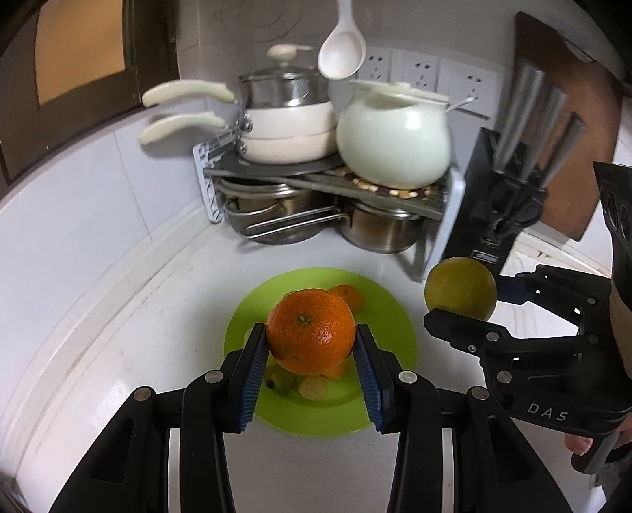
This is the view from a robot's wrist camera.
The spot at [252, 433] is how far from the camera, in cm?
Around 19.9 cm.
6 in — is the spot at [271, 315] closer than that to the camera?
Yep.
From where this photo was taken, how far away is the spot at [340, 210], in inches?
Around 15.3 in.
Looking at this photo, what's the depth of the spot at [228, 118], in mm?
Around 355 mm.
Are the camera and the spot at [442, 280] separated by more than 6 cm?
Yep.
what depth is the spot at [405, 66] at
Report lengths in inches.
Around 12.7 in.
